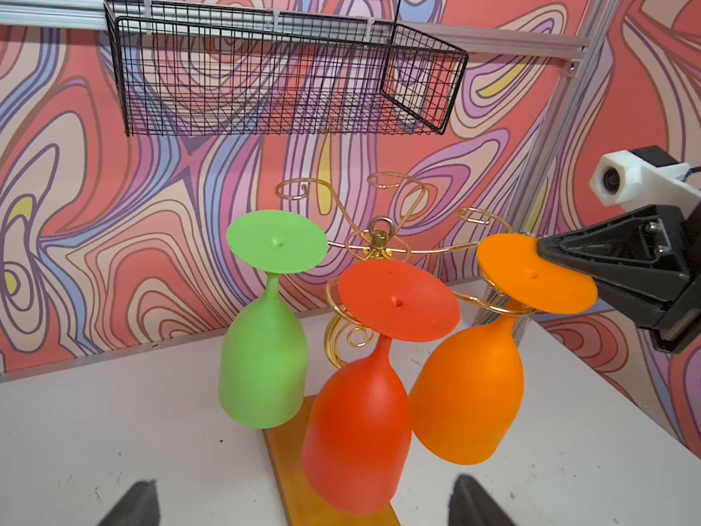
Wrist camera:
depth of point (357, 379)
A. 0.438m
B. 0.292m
B.
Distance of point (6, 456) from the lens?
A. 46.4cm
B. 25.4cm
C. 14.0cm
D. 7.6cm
A.
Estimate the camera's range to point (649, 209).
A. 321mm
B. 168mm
A.
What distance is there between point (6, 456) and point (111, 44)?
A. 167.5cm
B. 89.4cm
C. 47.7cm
C.
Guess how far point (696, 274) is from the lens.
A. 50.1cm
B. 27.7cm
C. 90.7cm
B.
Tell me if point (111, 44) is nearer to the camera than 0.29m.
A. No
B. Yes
A.
